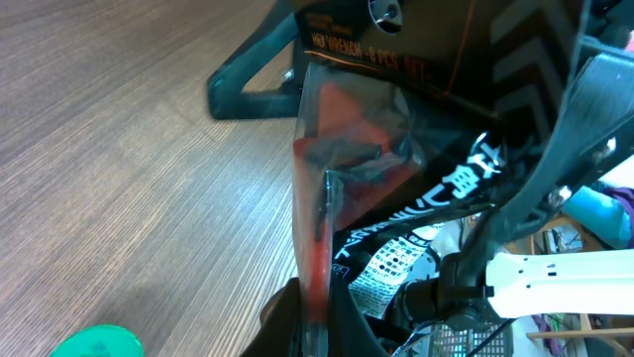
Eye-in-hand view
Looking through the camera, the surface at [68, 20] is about 42.6 centimeters away.
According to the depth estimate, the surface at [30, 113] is 35.6 centimeters from the camera.
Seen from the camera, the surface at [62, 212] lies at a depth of 33.3 centimeters.
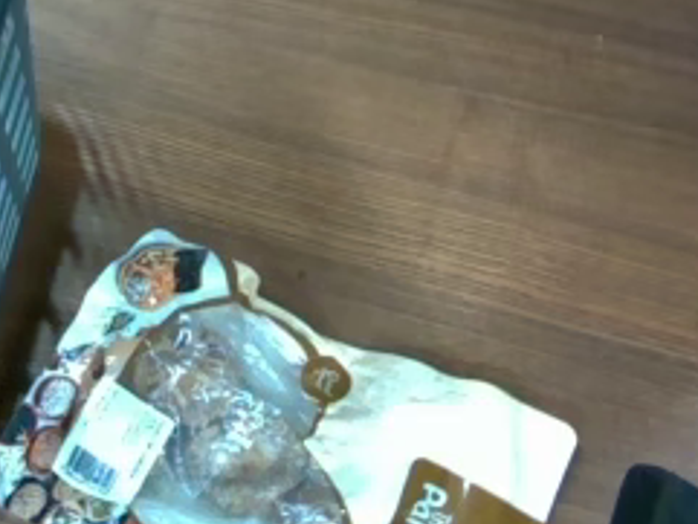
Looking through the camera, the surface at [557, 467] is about 45.1 centimeters away.
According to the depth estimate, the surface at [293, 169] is 47.6 centimeters from the camera.
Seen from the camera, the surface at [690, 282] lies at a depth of 49.6 centimeters.
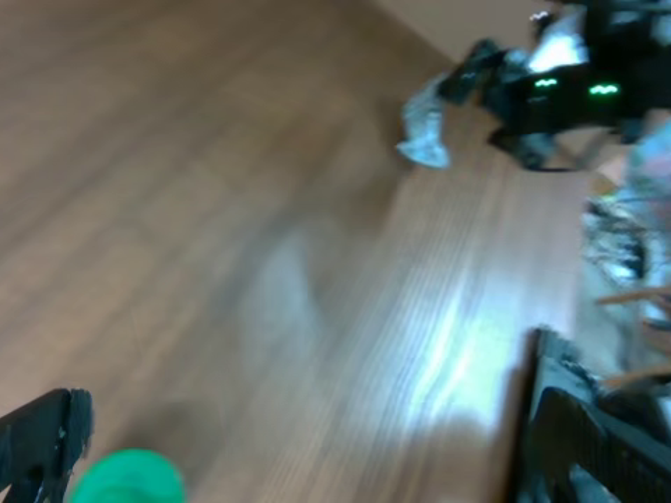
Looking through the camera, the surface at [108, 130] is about 44.1 centimeters away.
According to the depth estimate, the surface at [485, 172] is 67.8 centimeters from the camera.
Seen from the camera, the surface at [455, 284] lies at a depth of 55.4 centimeters.
